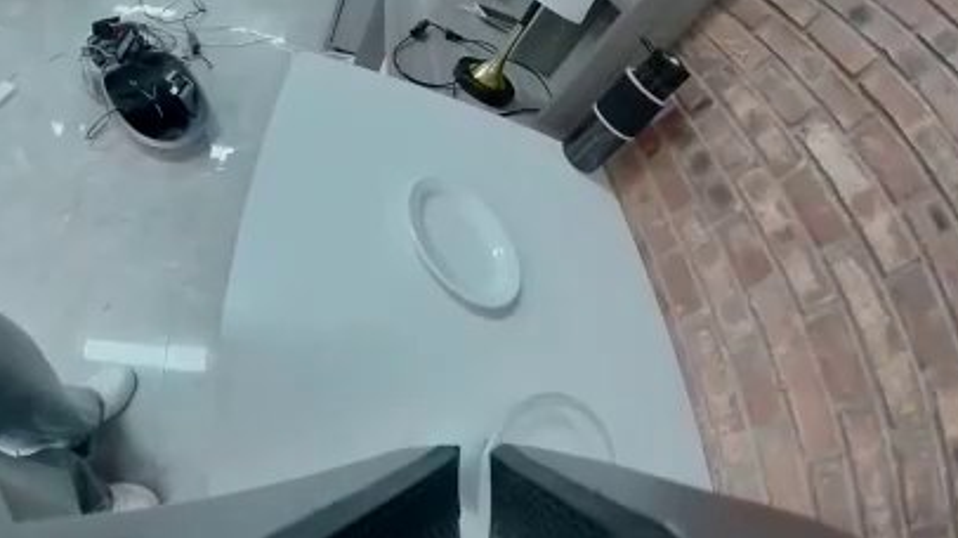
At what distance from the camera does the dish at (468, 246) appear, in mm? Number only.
402
